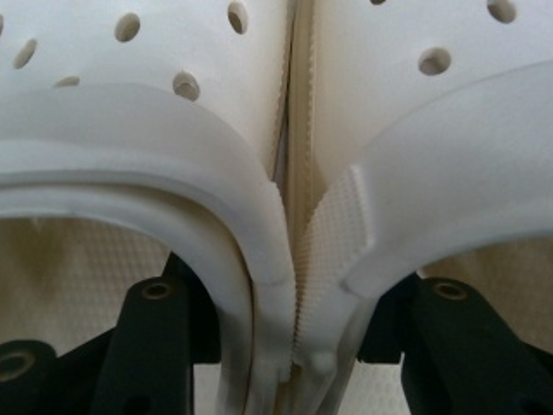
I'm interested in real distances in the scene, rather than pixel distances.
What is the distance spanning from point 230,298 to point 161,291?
0.56 inches

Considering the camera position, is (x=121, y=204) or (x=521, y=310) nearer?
(x=121, y=204)

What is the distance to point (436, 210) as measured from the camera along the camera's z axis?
0.062m

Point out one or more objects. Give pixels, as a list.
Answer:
- inner walls [287, 234]

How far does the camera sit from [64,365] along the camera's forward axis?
0.194ft

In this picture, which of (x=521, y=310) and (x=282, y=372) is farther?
(x=521, y=310)

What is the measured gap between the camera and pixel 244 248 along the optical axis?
0.233ft

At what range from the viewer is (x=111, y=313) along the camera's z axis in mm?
134

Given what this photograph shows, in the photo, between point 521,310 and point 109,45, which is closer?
point 109,45

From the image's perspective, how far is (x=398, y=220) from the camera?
0.064 m

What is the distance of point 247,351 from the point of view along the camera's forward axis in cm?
8.0

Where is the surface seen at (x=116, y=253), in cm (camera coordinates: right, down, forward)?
(-6.2, 1.8, 14.1)

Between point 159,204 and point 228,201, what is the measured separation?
13 mm

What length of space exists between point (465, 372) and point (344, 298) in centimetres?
2.2

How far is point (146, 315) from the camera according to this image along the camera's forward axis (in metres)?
0.065

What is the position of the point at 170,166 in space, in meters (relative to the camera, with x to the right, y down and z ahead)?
(-0.018, -0.007, 0.063)

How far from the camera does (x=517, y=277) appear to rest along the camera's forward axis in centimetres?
14.0

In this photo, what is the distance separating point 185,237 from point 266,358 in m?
0.032
